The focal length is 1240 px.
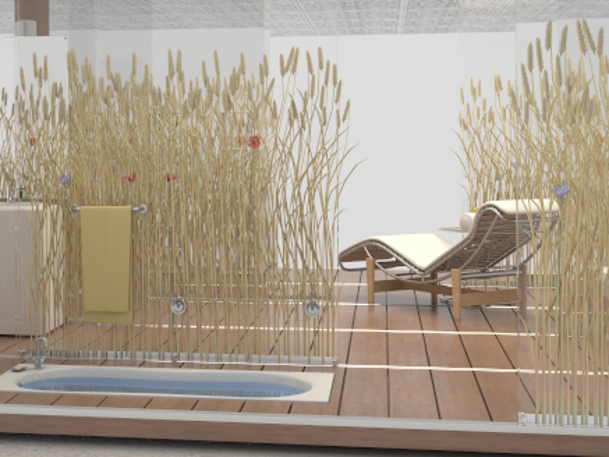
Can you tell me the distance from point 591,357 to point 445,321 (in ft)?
10.1

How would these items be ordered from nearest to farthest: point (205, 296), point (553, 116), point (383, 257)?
point (553, 116)
point (205, 296)
point (383, 257)

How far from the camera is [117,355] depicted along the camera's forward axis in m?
6.86

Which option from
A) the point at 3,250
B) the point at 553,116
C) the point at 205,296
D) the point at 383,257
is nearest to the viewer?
the point at 553,116

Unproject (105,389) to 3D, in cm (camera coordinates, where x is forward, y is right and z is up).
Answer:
(629, -101, -82)

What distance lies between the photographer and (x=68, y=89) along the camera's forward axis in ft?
22.2

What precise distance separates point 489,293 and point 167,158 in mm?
2944

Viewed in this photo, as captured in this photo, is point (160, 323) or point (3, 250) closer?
point (160, 323)

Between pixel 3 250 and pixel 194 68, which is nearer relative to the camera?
pixel 194 68

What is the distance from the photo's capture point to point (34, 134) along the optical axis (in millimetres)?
6799

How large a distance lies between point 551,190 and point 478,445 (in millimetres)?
1136

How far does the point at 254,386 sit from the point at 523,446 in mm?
1502

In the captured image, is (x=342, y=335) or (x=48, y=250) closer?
(x=48, y=250)

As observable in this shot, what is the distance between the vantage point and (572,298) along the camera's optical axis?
5.44 metres

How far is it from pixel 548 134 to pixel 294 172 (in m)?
1.71

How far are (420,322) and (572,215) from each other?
3340mm

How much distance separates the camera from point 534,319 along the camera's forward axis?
5454 millimetres

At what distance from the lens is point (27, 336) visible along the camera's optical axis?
22.6 feet

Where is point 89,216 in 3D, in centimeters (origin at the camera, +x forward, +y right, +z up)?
(673, -118, 6)

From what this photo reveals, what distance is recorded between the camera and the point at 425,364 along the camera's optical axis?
691cm

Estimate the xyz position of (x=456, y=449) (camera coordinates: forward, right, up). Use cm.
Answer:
(554, 64, -94)

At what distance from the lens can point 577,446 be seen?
18.0 feet

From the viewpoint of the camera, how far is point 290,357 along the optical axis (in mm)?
6800
